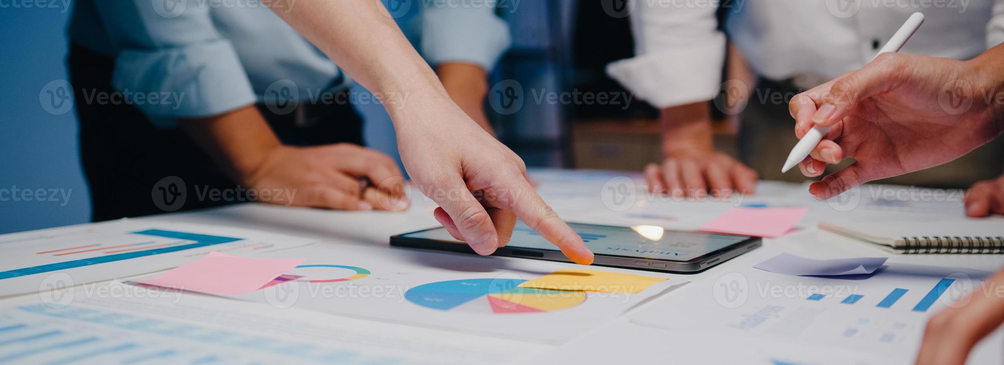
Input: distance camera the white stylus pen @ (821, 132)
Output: About 498 millimeters.
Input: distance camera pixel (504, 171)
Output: About 504 millimeters.
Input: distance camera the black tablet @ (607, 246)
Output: About 541 millimeters.
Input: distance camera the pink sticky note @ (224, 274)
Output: About 471 millimeters.
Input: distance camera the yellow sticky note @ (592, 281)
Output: About 463 millimeters.
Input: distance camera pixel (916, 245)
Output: About 546 millimeters.
